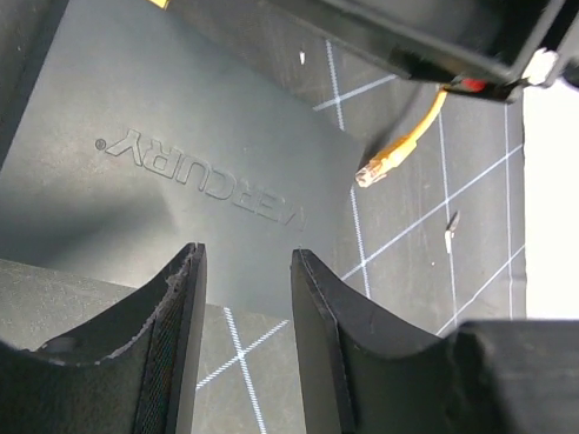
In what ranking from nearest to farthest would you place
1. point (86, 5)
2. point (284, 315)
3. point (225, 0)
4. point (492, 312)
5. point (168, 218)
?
point (86, 5) → point (168, 218) → point (225, 0) → point (284, 315) → point (492, 312)

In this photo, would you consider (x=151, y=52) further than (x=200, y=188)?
No

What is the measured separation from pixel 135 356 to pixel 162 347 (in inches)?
0.66

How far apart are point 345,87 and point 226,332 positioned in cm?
15.1

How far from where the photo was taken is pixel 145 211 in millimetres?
166

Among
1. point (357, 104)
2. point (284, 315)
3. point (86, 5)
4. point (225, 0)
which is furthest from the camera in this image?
point (357, 104)

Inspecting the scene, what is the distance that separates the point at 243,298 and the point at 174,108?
3.48 inches

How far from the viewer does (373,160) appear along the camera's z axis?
285 mm

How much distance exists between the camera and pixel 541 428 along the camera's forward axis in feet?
0.103

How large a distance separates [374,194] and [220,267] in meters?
0.140

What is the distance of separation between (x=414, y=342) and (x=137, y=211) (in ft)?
0.391

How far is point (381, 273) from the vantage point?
324 millimetres

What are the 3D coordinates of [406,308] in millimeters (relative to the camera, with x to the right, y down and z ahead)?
(87, 68, 355)

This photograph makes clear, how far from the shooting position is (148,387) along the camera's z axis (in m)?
0.069

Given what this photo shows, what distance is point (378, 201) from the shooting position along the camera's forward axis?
30.6 centimetres

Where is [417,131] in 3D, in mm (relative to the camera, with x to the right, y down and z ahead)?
(79, -54, 292)

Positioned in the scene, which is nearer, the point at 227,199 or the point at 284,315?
the point at 227,199

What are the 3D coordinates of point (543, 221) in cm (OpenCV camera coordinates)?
(26.0, 0.4, 49.2)

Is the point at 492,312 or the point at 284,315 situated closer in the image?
the point at 284,315

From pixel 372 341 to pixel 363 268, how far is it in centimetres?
23.7

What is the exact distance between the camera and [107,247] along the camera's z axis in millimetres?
159

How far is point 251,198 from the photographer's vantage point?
20.0cm

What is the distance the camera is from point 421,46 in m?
0.128
